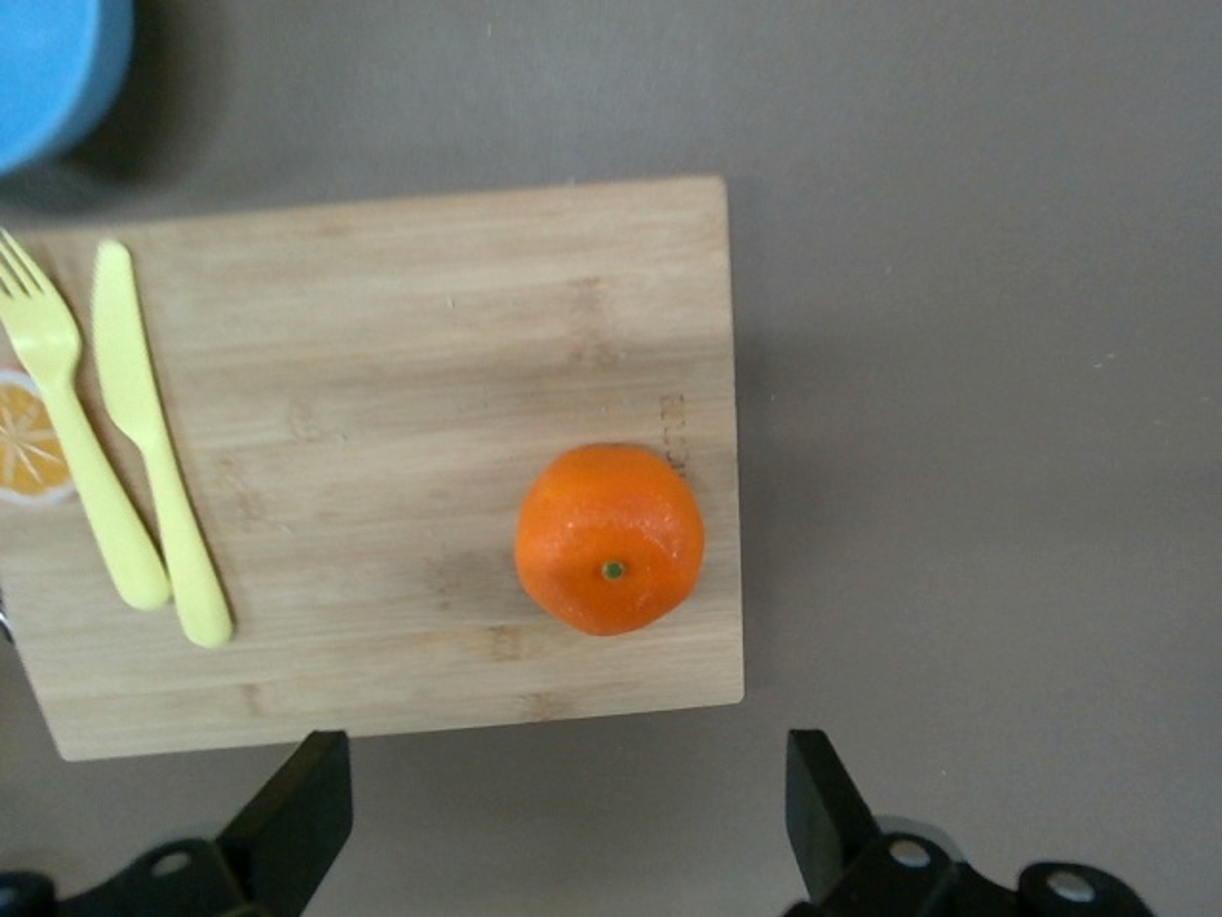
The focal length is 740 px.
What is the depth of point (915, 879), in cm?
9.8
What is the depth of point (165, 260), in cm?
28.2
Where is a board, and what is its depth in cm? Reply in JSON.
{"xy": [380, 342], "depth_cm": 29.5}
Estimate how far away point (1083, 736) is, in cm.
38.5
